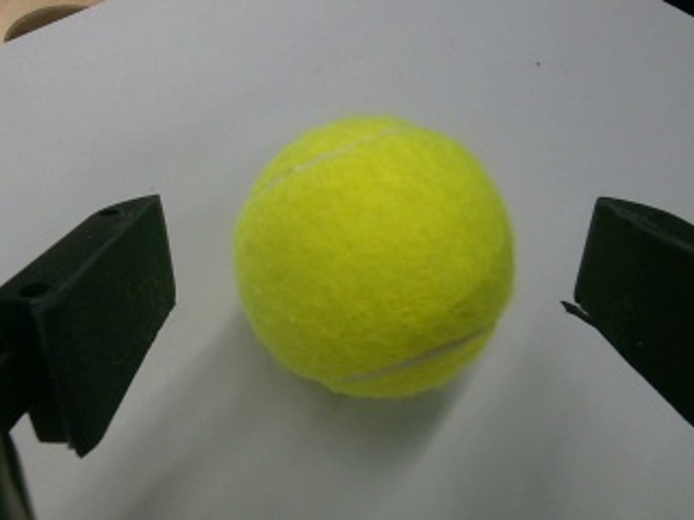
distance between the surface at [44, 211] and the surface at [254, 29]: 0.116 metres.
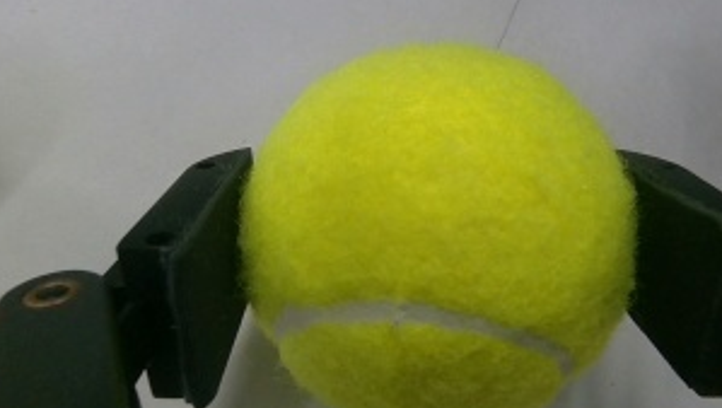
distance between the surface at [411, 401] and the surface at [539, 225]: 0.026 metres.
